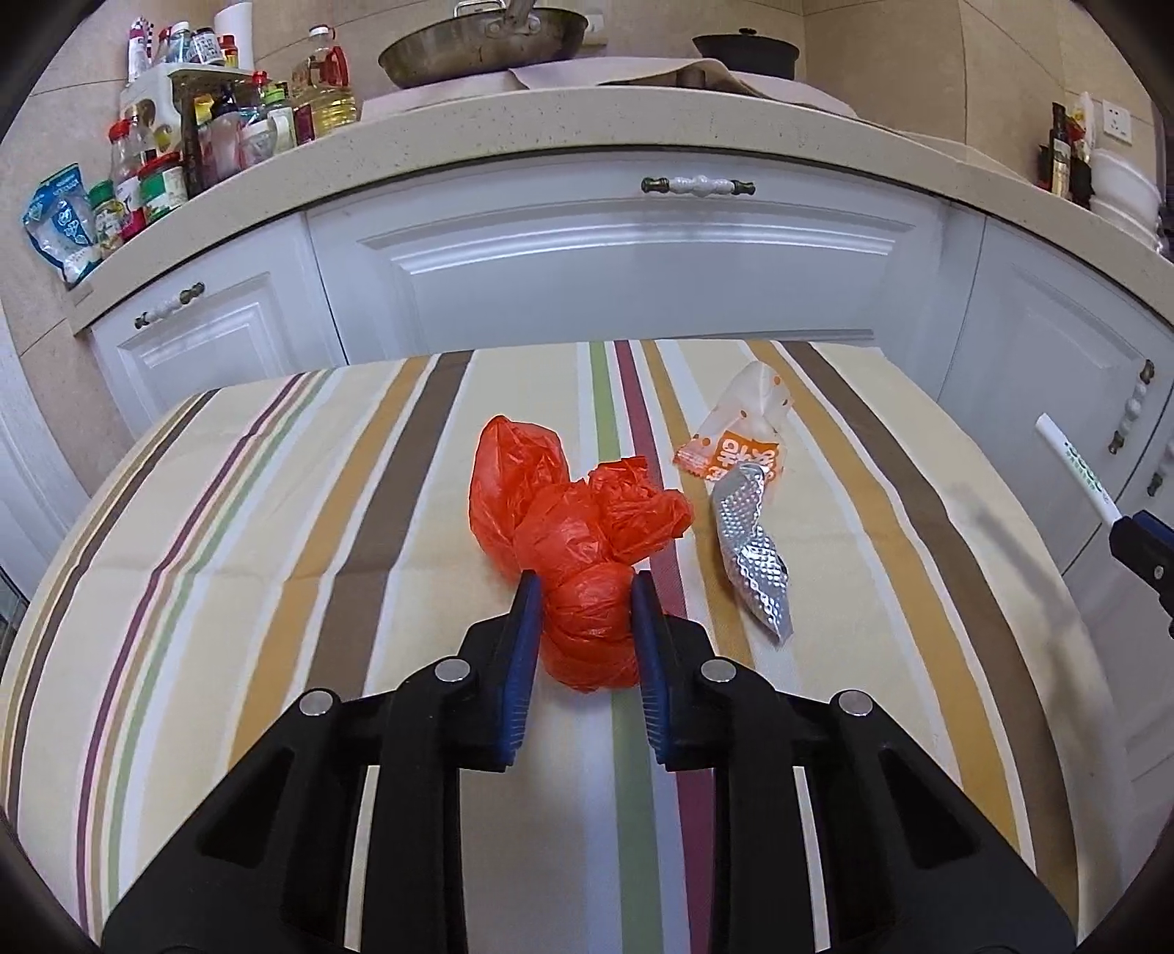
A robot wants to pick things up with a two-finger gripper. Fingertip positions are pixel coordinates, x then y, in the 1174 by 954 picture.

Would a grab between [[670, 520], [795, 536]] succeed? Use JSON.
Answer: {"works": true}

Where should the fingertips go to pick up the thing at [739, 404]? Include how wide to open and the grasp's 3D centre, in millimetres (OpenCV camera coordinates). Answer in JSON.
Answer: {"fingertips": [[686, 501], [781, 515]], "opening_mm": 47, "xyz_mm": [70, 16, 208]}

